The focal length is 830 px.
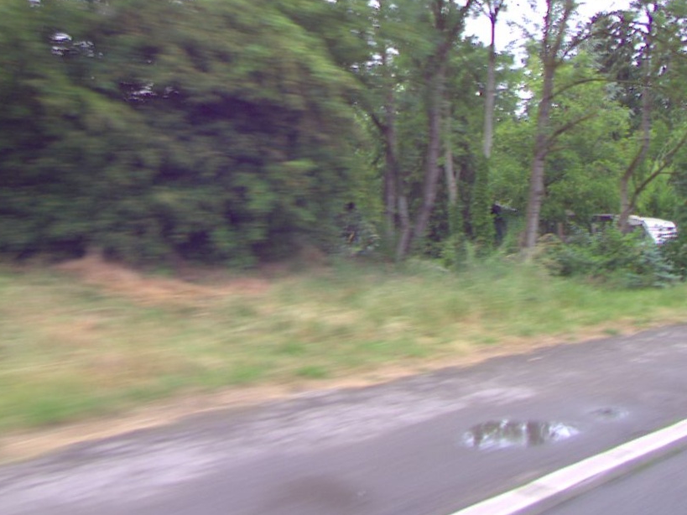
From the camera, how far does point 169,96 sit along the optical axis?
33.0ft

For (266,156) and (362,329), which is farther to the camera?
(266,156)

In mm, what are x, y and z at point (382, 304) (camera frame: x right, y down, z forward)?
(387, 490, 9394)

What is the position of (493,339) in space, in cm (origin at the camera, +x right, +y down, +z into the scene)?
(142, 76, 862)

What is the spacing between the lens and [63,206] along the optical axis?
10.1 m

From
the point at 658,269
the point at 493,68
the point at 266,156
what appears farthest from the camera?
the point at 493,68

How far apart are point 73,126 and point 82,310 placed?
2.88m

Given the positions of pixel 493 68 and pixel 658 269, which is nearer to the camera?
pixel 658 269

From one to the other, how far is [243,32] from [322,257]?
15.8 ft

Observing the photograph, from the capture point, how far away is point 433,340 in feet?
26.6

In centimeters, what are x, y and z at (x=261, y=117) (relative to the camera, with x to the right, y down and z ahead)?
(-107, -176, 1075)

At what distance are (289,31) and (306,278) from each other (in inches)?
116

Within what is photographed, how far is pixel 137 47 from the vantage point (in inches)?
379

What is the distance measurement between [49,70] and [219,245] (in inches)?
115

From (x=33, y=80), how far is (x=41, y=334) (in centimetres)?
369

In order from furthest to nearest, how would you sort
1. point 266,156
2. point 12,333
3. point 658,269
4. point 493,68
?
point 493,68
point 658,269
point 266,156
point 12,333

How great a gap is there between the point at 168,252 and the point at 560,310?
468 centimetres

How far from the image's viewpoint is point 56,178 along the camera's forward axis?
33.4 ft

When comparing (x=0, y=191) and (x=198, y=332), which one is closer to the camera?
(x=198, y=332)

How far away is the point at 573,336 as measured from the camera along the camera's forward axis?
927cm

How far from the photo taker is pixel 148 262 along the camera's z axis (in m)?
10.0

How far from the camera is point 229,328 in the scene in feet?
26.0

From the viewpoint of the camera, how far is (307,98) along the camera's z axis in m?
10.4
